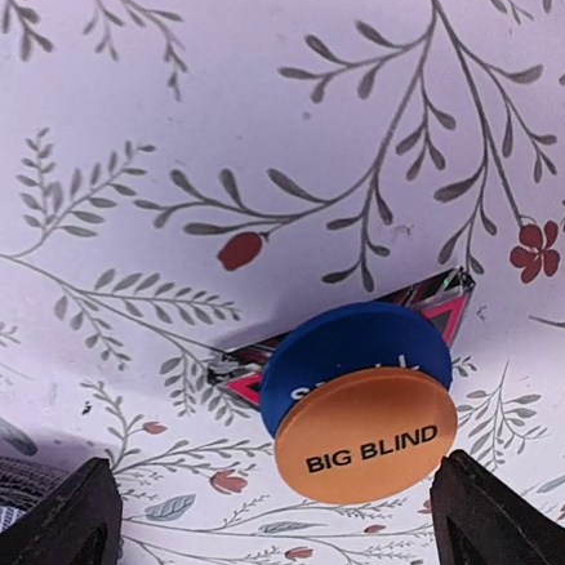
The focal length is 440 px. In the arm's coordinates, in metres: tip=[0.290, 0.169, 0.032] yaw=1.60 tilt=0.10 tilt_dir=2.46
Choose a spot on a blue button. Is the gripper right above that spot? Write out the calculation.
Blue button: pixel (364, 336)
Where the gripper would land: (273, 457)
Gap right in the picture ≈ 0.022 m
Gap up in the picture ≈ 0.031 m
Picture right, in the arm's axes = (cos(yaw), sin(yaw)) = (cos(1.60), sin(1.60)) = (-0.029, 1.000)
Picture up, in the arm's axes = (-sin(yaw), cos(yaw)) = (-1.000, -0.029)
Move = gap right * picture right + gap up * picture up = 0.022 * (-0.029, 1.000) + 0.031 * (-1.000, -0.029) = (-0.032, 0.021) m
Goal = tip + move = (0.290, 0.169) + (-0.032, 0.021) = (0.258, 0.190) m
Length of the move = sqrt((-0.032)^2 + 0.021^2) = 0.038 m
Lined up (within 0.02 m)? 0.038 >= 0.02, so no
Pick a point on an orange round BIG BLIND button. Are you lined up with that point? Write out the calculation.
Orange round BIG BLIND button: pixel (376, 430)
Where the gripper would land: (273, 457)
Gap right in the picture ≈ 0.025 m
Gap up in the picture ≈ 0.006 m
Picture right, in the arm's axes = (cos(yaw), sin(yaw)) = (cos(1.60), sin(1.60)) = (-0.029, 1.000)
Picture up, in the arm's axes = (-sin(yaw), cos(yaw)) = (-1.000, -0.029)
Move = gap right * picture right + gap up * picture up = 0.025 * (-0.029, 1.000) + 0.006 * (-1.000, -0.029) = (-0.007, 0.025) m
Goal = tip + move = (0.290, 0.169) + (-0.007, 0.025) = (0.283, 0.194) m
Length of the move = sqrt((-0.007)^2 + 0.025^2) = 0.026 m
Lined up (within 0.02 m)? 0.026 >= 0.02, so no
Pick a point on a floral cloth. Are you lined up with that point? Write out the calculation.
Floral cloth: pixel (221, 146)
Where the gripper would land: (273, 457)
Gap right in the picture ≈ -0.008 m
Gap up in the picture ≈ 0.072 m
Picture right, in the arm's axes = (cos(yaw), sin(yaw)) = (cos(1.60), sin(1.60)) = (-0.029, 1.000)
Picture up, in the arm's axes = (-sin(yaw), cos(yaw)) = (-1.000, -0.029)
Move = gap right * picture right + gap up * picture up = -0.008 * (-0.029, 1.000) + 0.072 * (-1.000, -0.029) = (-0.072, -0.010) m
Goal = tip + move = (0.290, 0.169) + (-0.072, -0.010) = (0.218, 0.159) m
Length of the move = sqrt((-0.072)^2 + (-0.010)^2) = 0.073 m
Lined up (within 0.02 m)? 0.073 >= 0.02, so no
